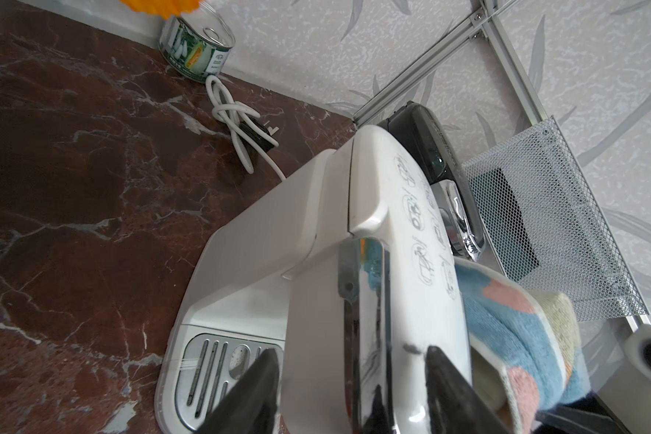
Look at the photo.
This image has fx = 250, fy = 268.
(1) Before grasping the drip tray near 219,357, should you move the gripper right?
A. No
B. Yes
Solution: A
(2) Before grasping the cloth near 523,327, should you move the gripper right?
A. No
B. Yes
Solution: B
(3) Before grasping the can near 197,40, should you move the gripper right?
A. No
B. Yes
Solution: A
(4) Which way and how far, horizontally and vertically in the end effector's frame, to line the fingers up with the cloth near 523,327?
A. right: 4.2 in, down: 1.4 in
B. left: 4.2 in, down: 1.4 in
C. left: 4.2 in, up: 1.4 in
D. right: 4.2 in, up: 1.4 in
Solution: A
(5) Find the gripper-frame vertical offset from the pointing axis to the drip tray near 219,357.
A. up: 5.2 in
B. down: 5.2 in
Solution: B
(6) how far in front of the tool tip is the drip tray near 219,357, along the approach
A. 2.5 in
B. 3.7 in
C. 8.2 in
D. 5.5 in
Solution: B
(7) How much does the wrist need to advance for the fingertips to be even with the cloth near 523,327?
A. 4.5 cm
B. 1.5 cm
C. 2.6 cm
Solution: A
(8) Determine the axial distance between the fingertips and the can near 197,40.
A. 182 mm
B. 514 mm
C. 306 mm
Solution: C
